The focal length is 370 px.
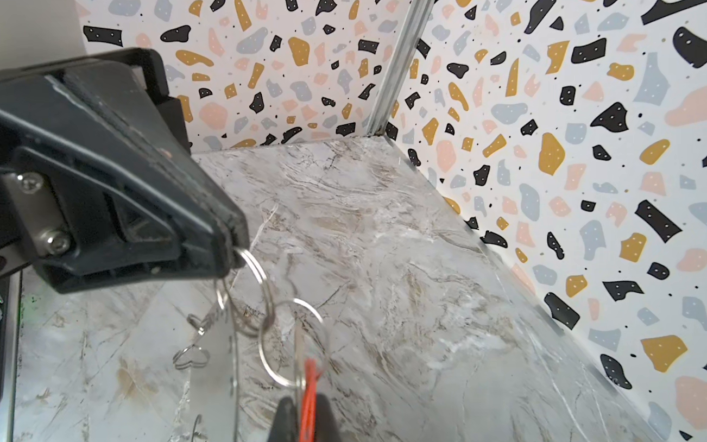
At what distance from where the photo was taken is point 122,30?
51.8 centimetres

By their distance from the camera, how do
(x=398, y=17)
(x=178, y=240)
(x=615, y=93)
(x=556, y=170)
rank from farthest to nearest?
(x=398, y=17)
(x=556, y=170)
(x=615, y=93)
(x=178, y=240)

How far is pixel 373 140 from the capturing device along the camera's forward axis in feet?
2.874

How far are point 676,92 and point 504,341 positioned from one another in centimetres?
37.4

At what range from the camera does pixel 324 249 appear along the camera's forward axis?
590 millimetres

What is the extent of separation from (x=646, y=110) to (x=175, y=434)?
0.685 meters

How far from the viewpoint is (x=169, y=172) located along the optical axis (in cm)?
8.9

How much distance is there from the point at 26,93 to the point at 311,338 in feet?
1.413

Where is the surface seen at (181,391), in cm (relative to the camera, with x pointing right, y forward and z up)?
(-19.0, 38.4, -17.5)

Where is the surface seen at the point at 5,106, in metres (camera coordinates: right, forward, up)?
(-0.092, 0.083, 0.028)

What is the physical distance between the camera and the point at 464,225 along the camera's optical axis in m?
0.761

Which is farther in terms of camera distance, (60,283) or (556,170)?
(556,170)

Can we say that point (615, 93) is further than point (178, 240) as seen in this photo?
Yes

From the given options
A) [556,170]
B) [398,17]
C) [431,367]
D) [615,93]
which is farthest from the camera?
[398,17]

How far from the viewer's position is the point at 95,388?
0.356 meters

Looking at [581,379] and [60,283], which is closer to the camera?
[60,283]

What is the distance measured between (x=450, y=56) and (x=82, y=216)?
77.2 centimetres

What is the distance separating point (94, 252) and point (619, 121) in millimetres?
657

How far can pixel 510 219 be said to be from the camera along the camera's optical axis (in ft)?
2.348

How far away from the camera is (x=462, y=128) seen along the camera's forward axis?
76.1cm

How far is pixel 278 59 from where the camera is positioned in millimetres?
692

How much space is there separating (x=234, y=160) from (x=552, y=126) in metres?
0.544

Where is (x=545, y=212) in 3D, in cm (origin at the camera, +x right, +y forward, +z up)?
(31.5, 66.4, 1.6)
